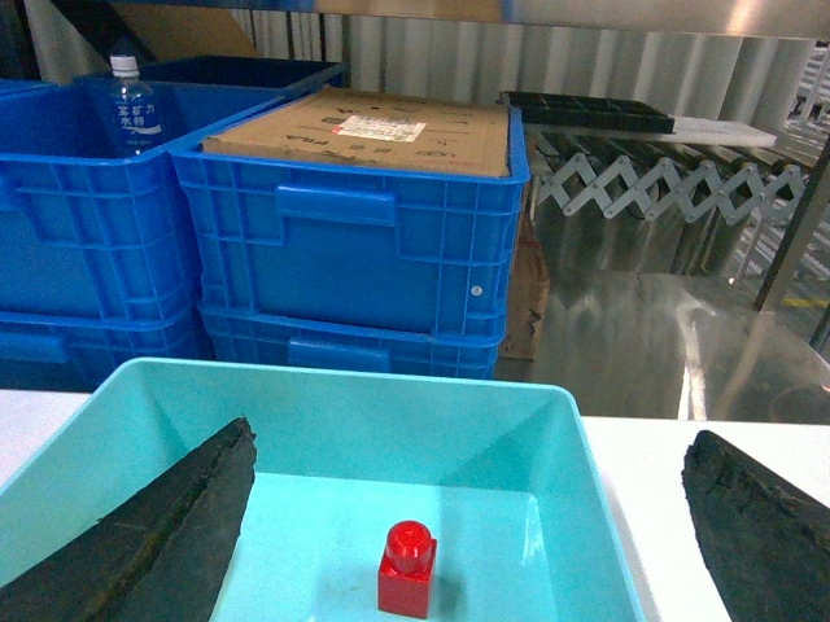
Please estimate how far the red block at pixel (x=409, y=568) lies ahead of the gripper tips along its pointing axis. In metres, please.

0.110 metres ahead.

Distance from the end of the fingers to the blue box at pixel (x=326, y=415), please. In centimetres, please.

Approximately 29.1 centimetres.

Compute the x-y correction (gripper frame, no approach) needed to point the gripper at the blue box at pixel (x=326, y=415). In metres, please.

The alignment correction needed for the blue box at pixel (x=326, y=415) in the gripper's frame is 0.082 metres left and 0.177 metres down.

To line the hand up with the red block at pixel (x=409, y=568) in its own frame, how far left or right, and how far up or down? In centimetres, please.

It's 1.8 centimetres left and 19.9 centimetres down in the gripper's frame.

